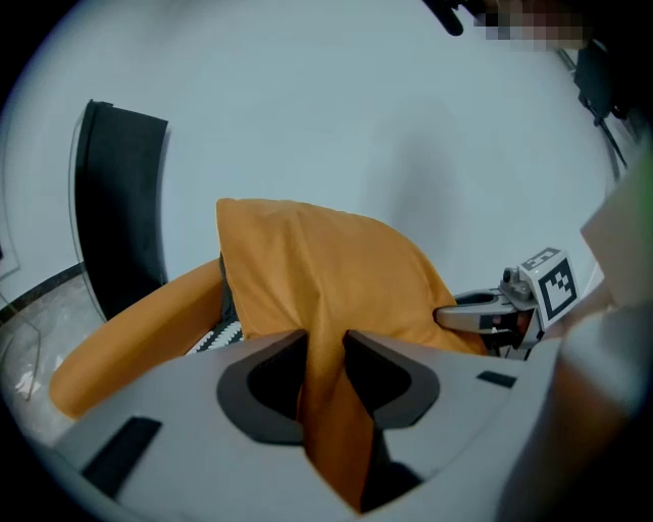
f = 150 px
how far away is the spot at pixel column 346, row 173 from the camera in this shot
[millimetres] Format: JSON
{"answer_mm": 433}
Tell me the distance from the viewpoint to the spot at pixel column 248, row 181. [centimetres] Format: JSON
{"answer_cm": 46.4}
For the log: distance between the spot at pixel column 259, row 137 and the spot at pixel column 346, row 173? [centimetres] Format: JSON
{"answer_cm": 31.5}
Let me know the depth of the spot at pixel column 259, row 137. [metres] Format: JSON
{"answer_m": 0.406}
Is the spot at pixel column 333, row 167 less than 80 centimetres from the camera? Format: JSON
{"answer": true}
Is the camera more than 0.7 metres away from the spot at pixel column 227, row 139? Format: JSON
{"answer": false}
